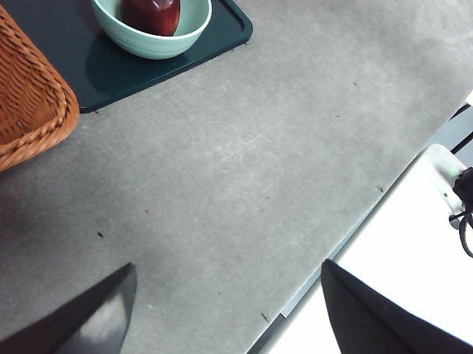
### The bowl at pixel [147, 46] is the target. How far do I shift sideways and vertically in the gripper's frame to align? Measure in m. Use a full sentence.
Move the gripper 0.081 m to the left and 0.079 m up.

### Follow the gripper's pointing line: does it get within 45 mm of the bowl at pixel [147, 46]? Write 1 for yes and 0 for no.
0

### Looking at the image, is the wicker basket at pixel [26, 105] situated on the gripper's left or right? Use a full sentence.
To bring the tool in line with the wicker basket at pixel [26, 105], nudge it left.

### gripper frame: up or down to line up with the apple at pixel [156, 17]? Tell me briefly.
The gripper should go up.

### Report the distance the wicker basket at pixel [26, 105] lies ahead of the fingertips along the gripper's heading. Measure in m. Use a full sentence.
The remaining forward travel before the fingers are even with the wicker basket at pixel [26, 105] is 0.188 m.

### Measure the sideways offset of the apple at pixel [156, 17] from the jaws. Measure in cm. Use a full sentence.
The side offset from the fingertips to the apple at pixel [156, 17] works out to 7.4 cm to the left.

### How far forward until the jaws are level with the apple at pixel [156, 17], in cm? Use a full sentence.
The fingertips would draw even with the apple at pixel [156, 17] after a forward move of 28.1 cm.

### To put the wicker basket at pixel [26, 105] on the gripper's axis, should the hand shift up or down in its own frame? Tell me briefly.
Move the gripper up.

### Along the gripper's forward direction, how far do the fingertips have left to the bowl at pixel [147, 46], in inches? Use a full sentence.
The approach-axis offset between the TCP and the bowl at pixel [147, 46] is 10.4 in.

